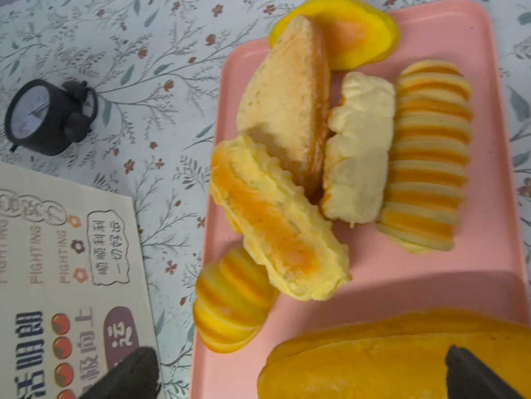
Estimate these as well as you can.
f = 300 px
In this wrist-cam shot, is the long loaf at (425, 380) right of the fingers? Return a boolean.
True
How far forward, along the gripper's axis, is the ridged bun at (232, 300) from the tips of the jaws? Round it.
Around 12 cm
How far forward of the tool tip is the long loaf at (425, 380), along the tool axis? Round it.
Around 5 cm
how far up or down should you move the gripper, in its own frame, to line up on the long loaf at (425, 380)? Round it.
9 cm down
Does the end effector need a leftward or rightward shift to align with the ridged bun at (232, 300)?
Left
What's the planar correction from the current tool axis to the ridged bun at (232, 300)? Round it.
5 cm to the left, 9 cm down
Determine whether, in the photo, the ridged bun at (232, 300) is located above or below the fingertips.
Above
